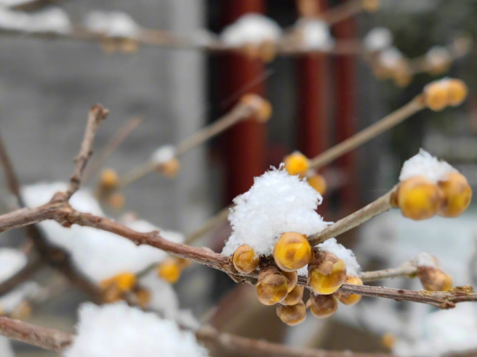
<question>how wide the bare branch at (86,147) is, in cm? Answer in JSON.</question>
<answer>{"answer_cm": 0.2}</answer>
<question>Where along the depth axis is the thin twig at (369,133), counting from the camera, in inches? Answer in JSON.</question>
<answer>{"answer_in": 5.9}</answer>
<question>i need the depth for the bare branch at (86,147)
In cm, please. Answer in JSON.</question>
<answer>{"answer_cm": 12.8}</answer>
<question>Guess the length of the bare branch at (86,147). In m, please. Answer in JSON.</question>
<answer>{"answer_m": 0.019}</answer>
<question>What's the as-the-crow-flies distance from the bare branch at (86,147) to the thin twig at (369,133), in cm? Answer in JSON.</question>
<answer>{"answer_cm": 6.0}</answer>
